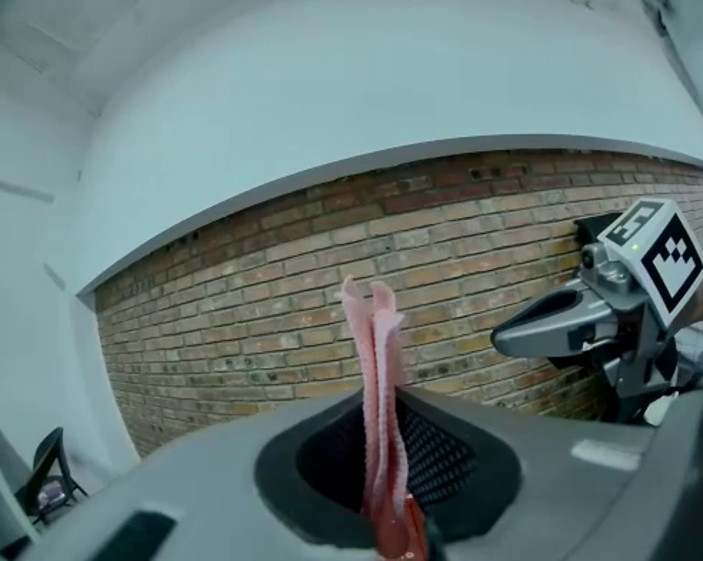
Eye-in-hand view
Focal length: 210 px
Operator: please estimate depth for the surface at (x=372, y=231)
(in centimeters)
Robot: 66.6 centimeters
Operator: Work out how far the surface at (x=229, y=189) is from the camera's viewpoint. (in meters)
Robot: 0.611 meters
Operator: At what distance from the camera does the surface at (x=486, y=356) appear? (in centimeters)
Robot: 57.8 centimeters
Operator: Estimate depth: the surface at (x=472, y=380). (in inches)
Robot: 22.9 inches
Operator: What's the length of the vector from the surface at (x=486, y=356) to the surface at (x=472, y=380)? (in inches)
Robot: 3.6 inches
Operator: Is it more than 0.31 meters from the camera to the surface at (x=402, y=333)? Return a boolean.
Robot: true
